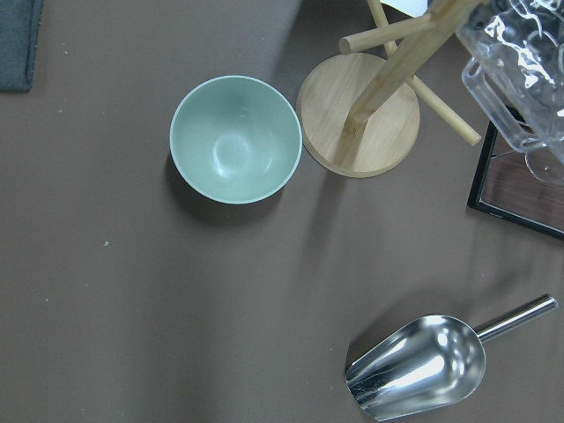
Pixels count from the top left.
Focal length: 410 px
Straight-line distance, the pale green bowl at (234,141) to the metal scoop at (419,365) (cm)? 32.4
What's the camera depth reading for the surface at (158,152) (cm)? 46.0
How far does the pale green bowl at (234,141) lie from the point of view of this shot (cm)? 46.2
Need depth of the metal scoop at (419,365) from the camera. In cm, please. 45.2
Estimate the camera's range to the surface at (103,391). In cm, please. 43.0
Need depth of the surface at (33,127) from the camera. In cm, please. 44.8
Need depth of the surface at (379,275) from the camera. In cm, please. 47.5
